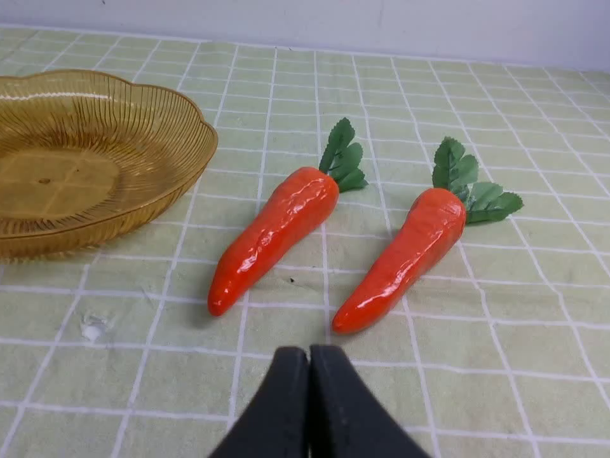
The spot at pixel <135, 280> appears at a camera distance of 33.6 cm.
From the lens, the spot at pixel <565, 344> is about 33.0 cm away.
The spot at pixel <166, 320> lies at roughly 31.6 cm from the camera.
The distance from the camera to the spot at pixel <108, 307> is 32.1 cm.
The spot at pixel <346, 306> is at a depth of 31.0 cm.
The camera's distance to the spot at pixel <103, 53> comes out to 65.8 cm.
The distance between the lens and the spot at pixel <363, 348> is 31.2 cm.
